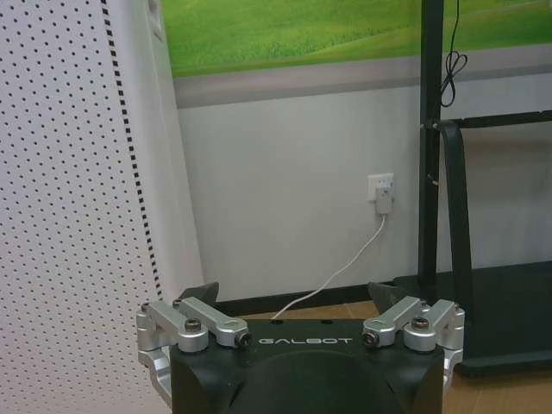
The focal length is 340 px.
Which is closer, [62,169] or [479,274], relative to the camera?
[62,169]

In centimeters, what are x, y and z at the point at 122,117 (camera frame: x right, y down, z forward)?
(-23.3, -14.1, 51.0)

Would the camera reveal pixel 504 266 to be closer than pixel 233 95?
No

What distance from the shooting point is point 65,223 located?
54.1 centimetres

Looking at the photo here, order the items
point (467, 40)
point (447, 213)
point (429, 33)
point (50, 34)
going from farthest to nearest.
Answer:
point (447, 213) > point (467, 40) > point (429, 33) > point (50, 34)

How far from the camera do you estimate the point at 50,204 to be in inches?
20.92

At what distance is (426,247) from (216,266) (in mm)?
657

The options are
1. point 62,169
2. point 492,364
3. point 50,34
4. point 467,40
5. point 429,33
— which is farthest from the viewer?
point 467,40

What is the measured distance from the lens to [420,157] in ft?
3.188

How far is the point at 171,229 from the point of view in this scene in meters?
0.619

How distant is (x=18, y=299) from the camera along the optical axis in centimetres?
57.2

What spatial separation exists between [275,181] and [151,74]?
54.2 centimetres

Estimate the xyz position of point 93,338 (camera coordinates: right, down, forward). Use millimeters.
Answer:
(-329, 227, 602)

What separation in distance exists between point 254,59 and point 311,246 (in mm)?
594

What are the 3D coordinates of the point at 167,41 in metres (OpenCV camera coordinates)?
(-0.301, -0.464, 0.923)

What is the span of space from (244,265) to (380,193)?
491 mm

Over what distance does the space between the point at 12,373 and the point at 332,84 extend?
998mm

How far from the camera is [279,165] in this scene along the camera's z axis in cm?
104.1

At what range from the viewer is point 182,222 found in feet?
2.372

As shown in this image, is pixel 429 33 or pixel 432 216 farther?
pixel 432 216

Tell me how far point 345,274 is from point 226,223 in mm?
434

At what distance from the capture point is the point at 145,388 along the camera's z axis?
0.637 metres

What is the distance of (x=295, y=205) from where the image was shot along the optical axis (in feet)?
3.537
